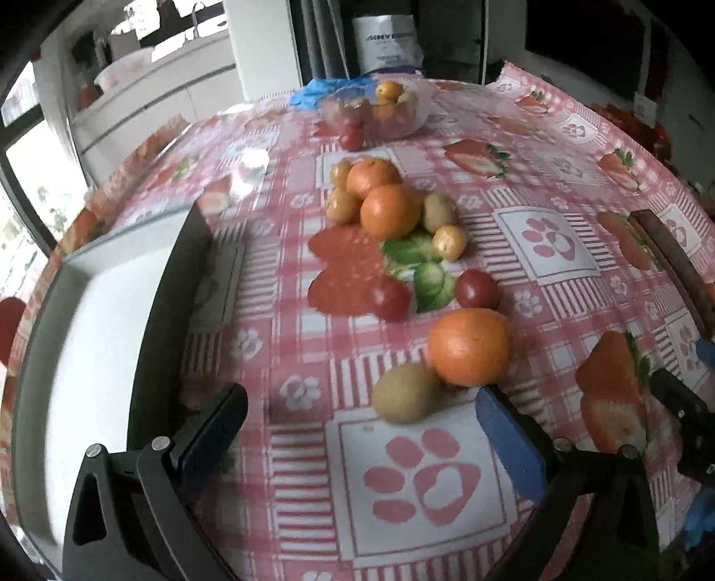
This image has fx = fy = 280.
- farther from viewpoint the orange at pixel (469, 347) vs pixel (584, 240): pixel (584, 240)
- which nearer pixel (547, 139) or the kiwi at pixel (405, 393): the kiwi at pixel (405, 393)
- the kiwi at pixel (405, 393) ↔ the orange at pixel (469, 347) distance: 3 centimetres
